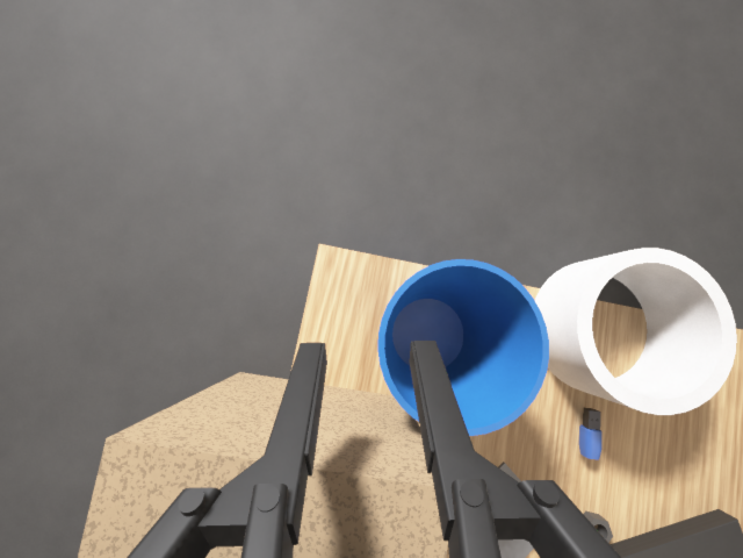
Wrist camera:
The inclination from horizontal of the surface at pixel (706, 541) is 0°.
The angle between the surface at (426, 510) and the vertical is 90°.
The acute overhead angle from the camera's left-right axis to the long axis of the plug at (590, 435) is 84°.
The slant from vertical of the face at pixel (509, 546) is 90°.
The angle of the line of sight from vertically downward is 7°.
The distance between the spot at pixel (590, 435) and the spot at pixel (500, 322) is 112 mm.
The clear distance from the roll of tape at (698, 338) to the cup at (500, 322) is 39 mm.
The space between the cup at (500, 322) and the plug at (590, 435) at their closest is 87 mm.
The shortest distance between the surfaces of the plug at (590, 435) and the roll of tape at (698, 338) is 10 mm.
